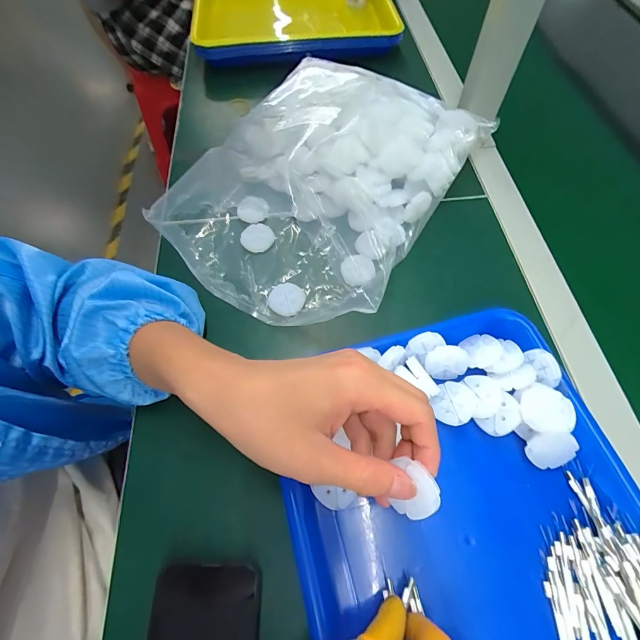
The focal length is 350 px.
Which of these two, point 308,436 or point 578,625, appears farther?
point 578,625

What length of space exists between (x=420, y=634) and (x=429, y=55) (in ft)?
4.460

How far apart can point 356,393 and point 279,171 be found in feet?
1.068

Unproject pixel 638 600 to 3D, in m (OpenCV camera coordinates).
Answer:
(0.201, 0.177, 0.223)

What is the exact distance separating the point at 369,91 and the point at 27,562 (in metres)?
0.538

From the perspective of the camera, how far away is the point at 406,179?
41.1cm

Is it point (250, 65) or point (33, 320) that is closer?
point (33, 320)

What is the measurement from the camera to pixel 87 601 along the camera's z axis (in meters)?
0.317

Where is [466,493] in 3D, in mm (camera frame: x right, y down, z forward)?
(114, 134, 274)

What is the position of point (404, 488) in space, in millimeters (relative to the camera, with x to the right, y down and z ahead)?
(48, 96, 201)

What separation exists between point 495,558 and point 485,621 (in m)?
0.039

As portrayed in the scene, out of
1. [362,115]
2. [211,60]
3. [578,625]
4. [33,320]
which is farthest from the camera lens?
[211,60]

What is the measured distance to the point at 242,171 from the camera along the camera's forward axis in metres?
0.423

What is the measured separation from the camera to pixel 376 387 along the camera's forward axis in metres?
0.198

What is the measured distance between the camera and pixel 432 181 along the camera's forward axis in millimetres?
400

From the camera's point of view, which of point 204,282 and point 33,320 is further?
point 204,282

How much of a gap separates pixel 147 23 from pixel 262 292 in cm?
109.3

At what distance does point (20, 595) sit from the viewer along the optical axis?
0.962 ft

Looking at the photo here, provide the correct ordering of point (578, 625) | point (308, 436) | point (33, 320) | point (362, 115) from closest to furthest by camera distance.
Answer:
point (308, 436), point (578, 625), point (33, 320), point (362, 115)

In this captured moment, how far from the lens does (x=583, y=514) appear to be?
261 millimetres

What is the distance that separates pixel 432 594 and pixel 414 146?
41.4 centimetres

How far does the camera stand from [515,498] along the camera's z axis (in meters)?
0.271

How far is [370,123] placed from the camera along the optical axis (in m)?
0.387
